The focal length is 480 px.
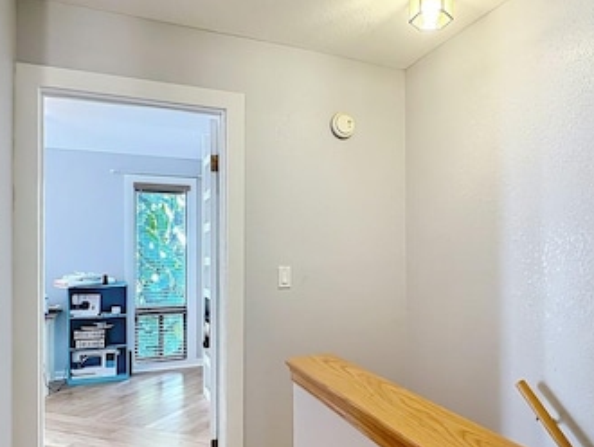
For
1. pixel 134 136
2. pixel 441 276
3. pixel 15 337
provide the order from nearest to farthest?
pixel 15 337
pixel 441 276
pixel 134 136

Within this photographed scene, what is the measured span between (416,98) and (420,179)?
1.58ft

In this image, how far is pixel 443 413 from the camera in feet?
3.37

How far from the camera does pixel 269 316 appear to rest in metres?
2.56

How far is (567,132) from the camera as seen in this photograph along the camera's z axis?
178 cm

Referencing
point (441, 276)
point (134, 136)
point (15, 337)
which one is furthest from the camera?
point (134, 136)

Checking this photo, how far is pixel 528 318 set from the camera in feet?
6.37

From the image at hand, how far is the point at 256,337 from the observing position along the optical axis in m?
2.53

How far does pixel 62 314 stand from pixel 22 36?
3445mm

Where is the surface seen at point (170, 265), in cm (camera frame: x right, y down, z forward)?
(-141, 50, 567)

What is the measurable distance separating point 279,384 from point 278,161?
1.20 m

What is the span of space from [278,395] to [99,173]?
12.5ft

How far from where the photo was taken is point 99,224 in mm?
5446

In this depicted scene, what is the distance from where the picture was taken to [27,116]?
7.34 ft

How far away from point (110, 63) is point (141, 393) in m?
3.24

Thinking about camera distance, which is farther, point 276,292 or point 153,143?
point 153,143

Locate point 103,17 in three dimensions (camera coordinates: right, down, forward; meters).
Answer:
(-0.87, -0.93, 2.39)

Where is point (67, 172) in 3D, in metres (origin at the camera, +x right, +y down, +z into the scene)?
(-2.34, -0.51, 5.35)

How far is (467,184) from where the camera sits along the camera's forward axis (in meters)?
2.34

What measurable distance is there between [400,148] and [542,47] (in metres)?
1.08

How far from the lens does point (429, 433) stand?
2.98 ft

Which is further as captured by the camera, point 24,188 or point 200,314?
point 200,314
